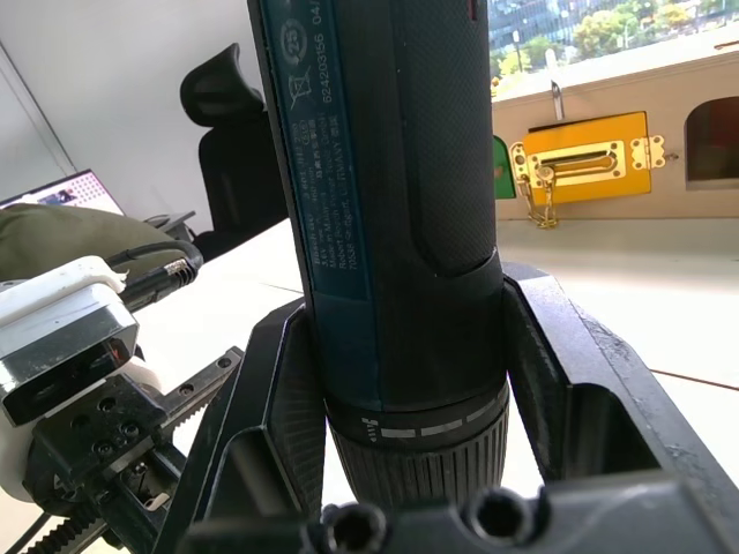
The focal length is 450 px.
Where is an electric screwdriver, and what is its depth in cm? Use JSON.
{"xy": [378, 83], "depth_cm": 6.0}
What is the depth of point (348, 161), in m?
0.064
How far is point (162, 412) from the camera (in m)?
0.161
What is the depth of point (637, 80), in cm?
33.7
